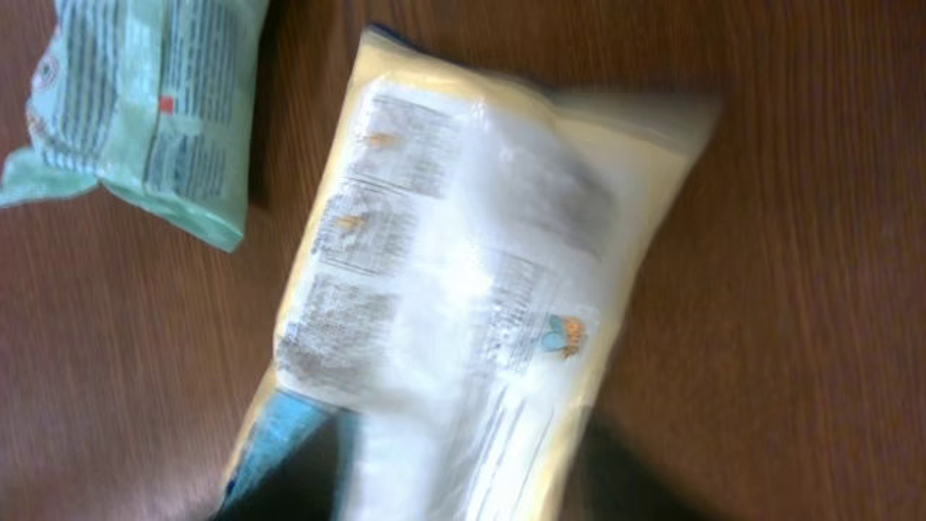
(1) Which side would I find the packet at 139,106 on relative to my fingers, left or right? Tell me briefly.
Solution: The packet at 139,106? left.
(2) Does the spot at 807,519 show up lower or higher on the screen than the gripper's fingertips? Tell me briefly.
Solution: In the image, the spot at 807,519 appears lower than the gripper's fingertips.
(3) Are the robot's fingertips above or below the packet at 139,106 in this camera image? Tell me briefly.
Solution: The robot's fingertips appear below the packet at 139,106 in the camera image.
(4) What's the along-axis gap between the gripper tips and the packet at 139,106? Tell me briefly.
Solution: About 9.6cm, forward only.
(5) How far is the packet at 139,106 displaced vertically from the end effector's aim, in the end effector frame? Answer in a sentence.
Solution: Offset is 5.2cm up.
